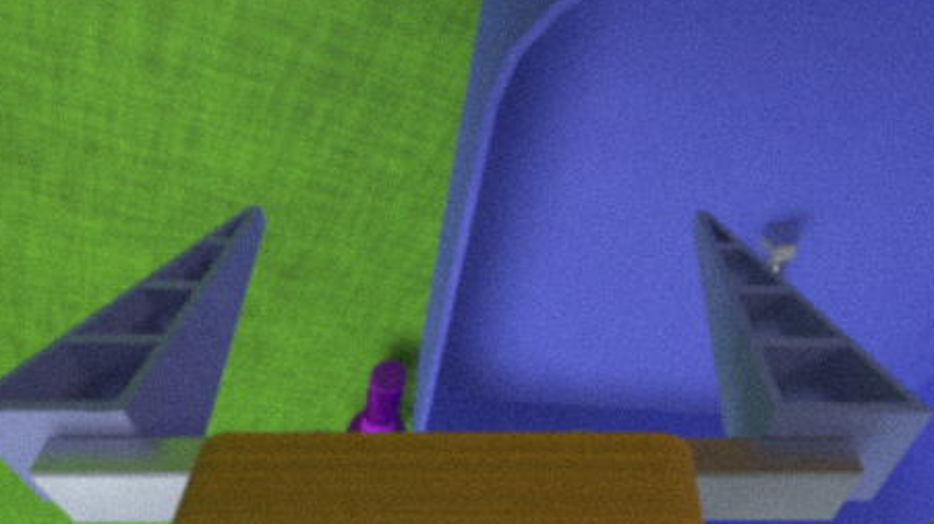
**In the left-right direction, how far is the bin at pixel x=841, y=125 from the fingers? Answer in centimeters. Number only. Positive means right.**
11

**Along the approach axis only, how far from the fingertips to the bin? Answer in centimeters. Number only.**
8

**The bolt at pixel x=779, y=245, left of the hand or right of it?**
right

